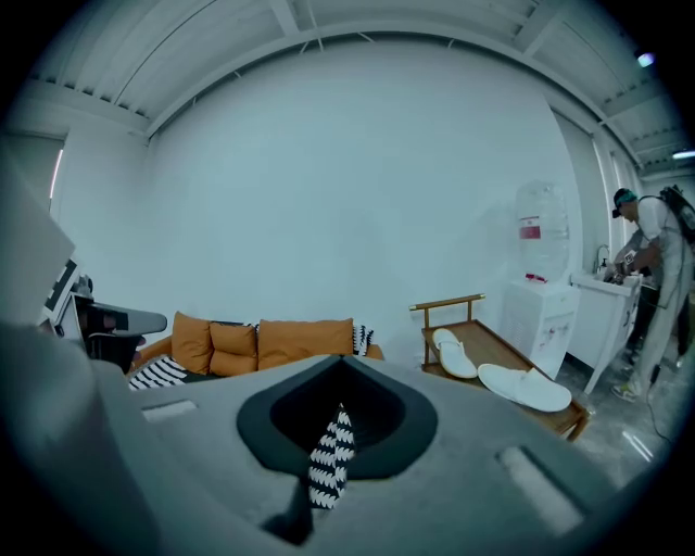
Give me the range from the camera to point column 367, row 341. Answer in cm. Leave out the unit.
81.7
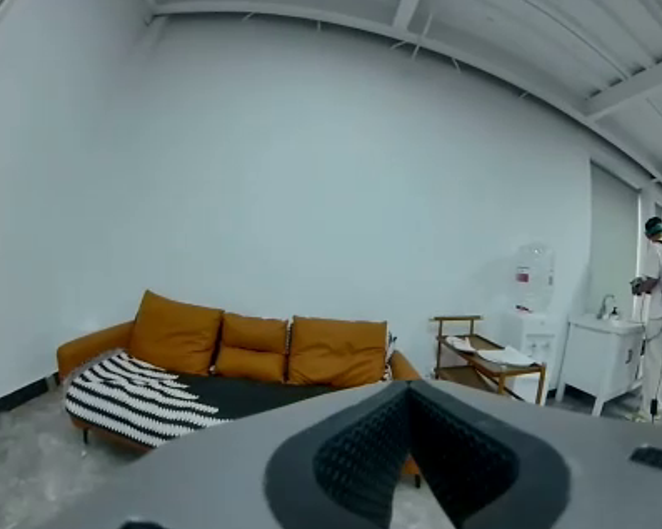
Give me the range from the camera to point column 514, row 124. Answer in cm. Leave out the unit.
148.1
